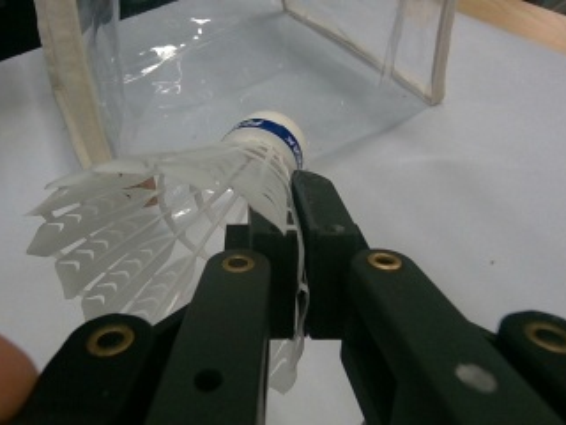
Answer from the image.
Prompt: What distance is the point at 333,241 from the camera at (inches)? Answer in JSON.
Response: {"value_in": 3.3}

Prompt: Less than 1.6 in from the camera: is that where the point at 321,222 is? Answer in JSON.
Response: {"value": false}

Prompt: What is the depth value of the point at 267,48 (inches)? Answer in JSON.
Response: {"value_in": 14.0}

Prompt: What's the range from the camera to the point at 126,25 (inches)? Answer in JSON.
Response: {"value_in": 16.1}

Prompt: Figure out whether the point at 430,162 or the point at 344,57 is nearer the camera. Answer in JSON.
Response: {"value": "point at 430,162"}

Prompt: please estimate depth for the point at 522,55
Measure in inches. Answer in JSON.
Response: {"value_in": 12.7}

